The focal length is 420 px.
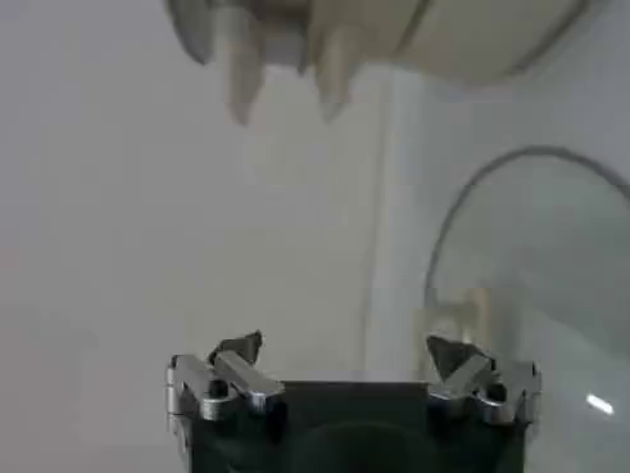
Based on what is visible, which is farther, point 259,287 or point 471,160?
point 259,287

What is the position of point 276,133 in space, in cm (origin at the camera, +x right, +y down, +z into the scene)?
(-5.7, -15.3, 63.0)

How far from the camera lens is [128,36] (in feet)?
1.929

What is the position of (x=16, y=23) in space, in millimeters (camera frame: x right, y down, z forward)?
(-401, -285, 574)

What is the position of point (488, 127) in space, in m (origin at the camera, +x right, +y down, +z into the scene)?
(0.137, -0.085, 0.330)

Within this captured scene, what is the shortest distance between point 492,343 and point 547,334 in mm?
64

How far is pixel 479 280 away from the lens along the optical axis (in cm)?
33.1

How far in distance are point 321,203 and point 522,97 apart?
39.5 centimetres

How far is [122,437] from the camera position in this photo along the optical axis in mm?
696

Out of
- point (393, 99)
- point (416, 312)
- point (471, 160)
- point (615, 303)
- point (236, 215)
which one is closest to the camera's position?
point (615, 303)

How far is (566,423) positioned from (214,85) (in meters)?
0.574

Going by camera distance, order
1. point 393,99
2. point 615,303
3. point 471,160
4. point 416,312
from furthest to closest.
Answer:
point 393,99, point 416,312, point 471,160, point 615,303

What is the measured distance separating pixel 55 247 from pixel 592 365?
68.0 cm

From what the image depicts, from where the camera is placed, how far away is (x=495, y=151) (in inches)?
12.38

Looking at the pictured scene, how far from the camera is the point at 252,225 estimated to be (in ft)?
2.142

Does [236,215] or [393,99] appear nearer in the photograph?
[393,99]

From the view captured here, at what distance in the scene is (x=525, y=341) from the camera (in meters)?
0.269

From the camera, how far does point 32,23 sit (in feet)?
1.887

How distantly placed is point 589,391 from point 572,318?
3.8cm

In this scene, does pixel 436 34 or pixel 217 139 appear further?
pixel 217 139

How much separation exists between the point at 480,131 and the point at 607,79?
13.0 cm

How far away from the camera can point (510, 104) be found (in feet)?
0.985

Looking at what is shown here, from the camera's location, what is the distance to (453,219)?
1.235ft
